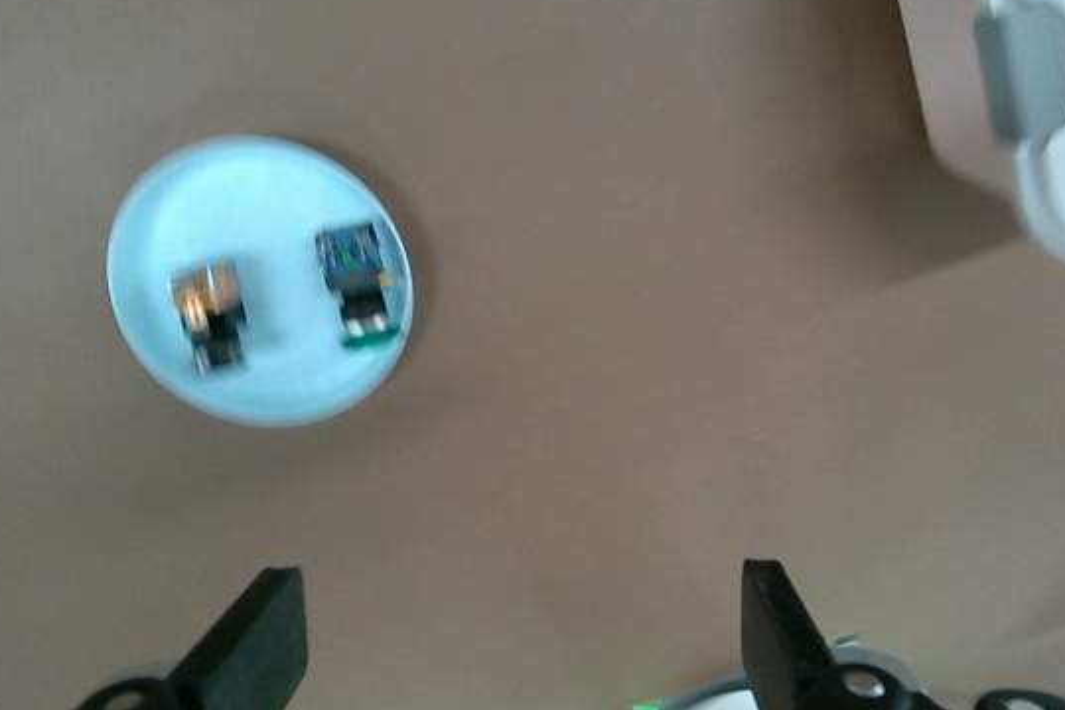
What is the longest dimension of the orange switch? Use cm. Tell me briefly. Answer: End to end, the orange switch spans about 6.4 centimetres.
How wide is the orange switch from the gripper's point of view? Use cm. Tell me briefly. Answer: A grasp on the orange switch requires a jaw opening of about 3.5 centimetres.
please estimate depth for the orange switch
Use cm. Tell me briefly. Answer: In camera coordinates, the orange switch has a depth of 46.3 centimetres.
